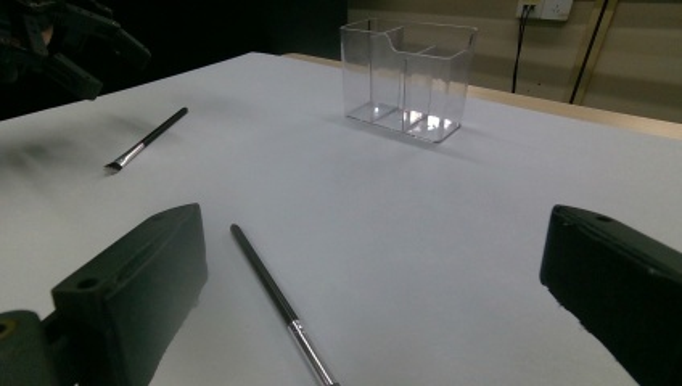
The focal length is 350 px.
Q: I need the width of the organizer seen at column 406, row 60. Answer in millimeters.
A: 133 mm.
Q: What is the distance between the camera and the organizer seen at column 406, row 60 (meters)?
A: 0.330 m.
